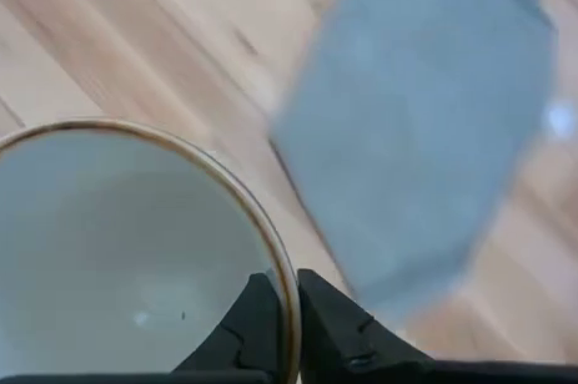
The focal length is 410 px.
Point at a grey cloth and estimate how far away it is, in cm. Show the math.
Position in the image: (408, 121)
Endpoints: (300, 74), (507, 182)
Size in pixels = √((507 - 300)² + (182 - 74)²) = 233 px
Real size ≈ 15.3 cm
Distance = focal length · real size / size in pixels = 410 · 15.3 / 233 = 26.9 cm
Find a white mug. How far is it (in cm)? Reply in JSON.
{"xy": [95, 238], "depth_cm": 11.8}
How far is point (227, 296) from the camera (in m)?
0.115
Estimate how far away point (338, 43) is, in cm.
26.8
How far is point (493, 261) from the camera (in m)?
0.266
